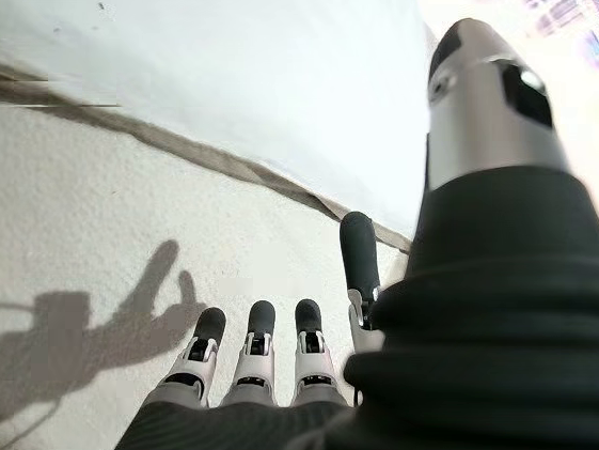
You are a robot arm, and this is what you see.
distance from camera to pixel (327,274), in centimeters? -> 36.0 centimeters
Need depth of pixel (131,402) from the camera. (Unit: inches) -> 10.9 inches
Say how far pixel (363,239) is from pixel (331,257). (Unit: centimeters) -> 25.1 centimeters
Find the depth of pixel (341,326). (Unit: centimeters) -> 35.3 centimeters
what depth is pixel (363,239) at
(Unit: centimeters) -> 12.2 centimeters
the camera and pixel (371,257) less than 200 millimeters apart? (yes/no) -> yes
